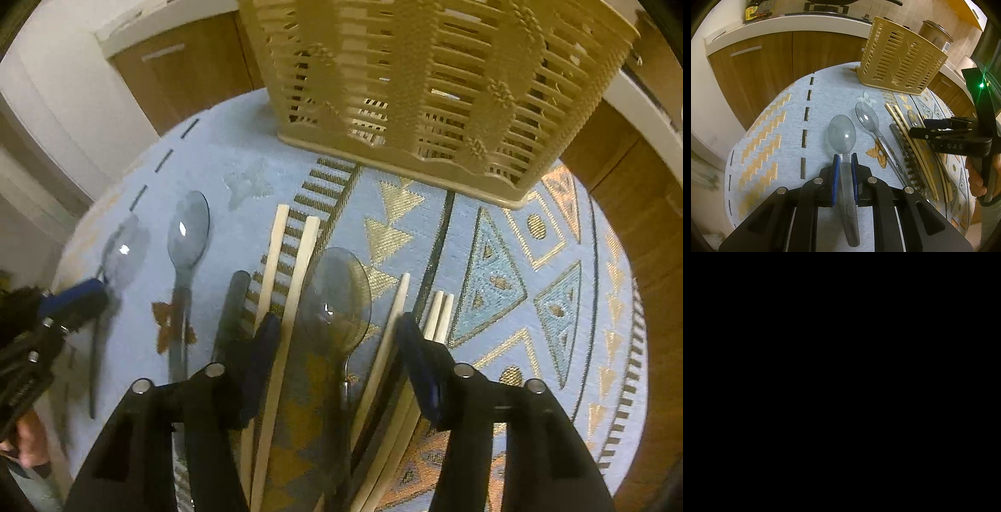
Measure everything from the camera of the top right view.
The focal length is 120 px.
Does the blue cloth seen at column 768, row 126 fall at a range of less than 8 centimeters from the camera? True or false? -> false
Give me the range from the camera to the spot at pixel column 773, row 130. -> The depth is 14.6 centimeters.
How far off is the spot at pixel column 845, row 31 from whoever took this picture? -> 26.5 centimeters or so.
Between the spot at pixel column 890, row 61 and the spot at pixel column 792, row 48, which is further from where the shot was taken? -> My answer is the spot at pixel column 792, row 48.
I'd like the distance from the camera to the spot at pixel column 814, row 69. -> 38.1 centimeters.
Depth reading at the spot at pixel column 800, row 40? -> Its depth is about 27.4 centimeters.
